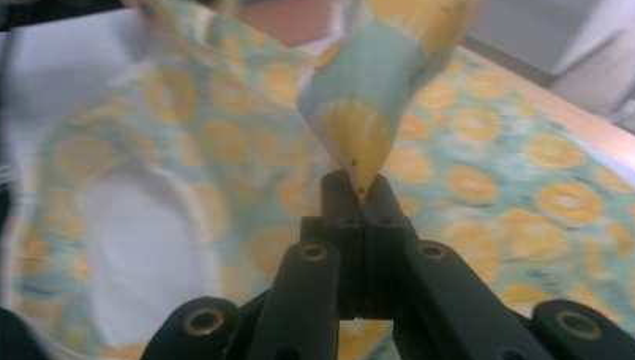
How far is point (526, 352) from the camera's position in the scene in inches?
1.85

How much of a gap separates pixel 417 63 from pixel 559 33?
1.768m

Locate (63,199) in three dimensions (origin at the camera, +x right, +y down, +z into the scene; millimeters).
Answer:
(-206, 16, 279)

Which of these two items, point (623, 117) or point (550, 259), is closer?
point (550, 259)

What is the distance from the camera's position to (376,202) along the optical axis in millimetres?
91

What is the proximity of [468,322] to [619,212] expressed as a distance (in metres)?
0.332

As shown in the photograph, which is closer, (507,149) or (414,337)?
(414,337)

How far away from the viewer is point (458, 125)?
0.374 meters

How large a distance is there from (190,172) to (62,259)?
0.342ft

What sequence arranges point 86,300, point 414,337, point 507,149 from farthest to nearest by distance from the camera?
point 507,149 > point 86,300 > point 414,337

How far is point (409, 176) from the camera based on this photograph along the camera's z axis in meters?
0.326

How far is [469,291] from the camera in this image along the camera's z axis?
6.0 centimetres

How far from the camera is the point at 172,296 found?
0.813 feet

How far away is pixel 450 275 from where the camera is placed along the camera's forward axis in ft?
0.212

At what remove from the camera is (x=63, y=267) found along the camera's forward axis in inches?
9.30

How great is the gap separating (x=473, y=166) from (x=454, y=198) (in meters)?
0.050

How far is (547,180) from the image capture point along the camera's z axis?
31.5cm

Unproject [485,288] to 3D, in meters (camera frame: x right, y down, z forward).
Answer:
(0.030, 0.019, 0.061)

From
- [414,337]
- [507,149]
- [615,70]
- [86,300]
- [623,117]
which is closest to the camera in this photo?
[414,337]

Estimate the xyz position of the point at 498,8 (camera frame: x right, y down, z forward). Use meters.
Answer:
(0.839, -0.796, 1.569)

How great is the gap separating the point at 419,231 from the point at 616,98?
1.763 m

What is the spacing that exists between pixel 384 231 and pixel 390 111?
0.126ft

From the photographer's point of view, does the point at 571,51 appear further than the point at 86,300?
Yes
